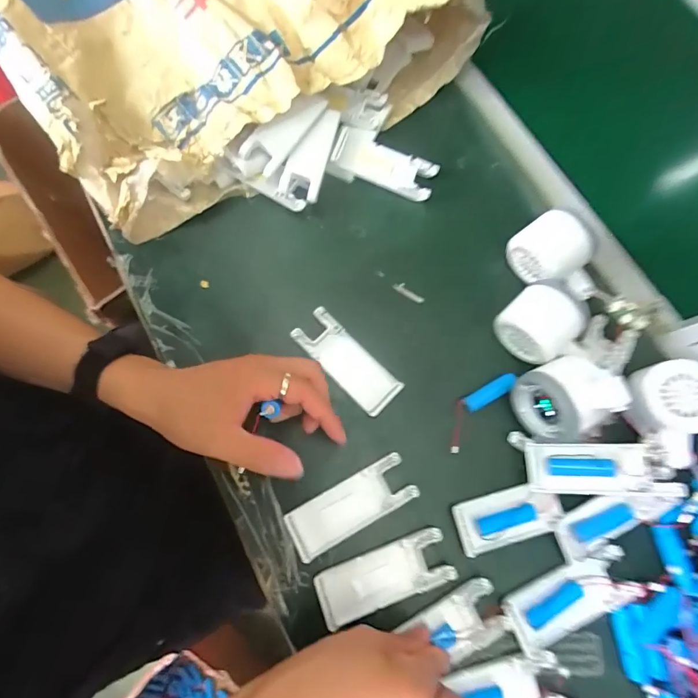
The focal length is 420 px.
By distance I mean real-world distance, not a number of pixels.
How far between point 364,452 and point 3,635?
0.256 meters

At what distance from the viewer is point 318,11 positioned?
0.415 meters

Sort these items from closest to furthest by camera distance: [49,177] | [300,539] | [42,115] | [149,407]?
[149,407] < [300,539] < [42,115] < [49,177]

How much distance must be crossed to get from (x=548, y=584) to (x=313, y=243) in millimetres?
356

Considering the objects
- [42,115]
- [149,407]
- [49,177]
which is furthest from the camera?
[49,177]

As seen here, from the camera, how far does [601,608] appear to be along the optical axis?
13.59 inches

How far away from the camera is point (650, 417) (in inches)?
13.67

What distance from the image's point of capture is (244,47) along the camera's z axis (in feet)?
1.353

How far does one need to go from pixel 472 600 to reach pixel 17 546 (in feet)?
1.051

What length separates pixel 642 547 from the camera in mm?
353

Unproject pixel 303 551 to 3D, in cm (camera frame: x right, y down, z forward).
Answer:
(-3.6, 15.7, 33.9)

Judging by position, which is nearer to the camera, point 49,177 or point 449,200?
point 449,200

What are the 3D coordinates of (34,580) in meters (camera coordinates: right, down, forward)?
(-0.197, 0.144, 0.269)

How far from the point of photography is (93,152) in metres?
0.390

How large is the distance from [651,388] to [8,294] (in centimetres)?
52.2

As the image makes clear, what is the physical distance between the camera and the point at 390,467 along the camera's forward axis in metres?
0.358

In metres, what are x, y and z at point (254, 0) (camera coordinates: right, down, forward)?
(-0.100, -0.368, 0.429)

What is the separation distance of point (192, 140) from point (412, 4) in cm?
24.4

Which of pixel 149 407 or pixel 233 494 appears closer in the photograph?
pixel 149 407

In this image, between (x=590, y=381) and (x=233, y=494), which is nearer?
(x=590, y=381)

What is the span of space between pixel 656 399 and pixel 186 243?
444mm

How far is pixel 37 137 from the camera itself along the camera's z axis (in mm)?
825

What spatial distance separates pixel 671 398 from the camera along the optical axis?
1.121 feet
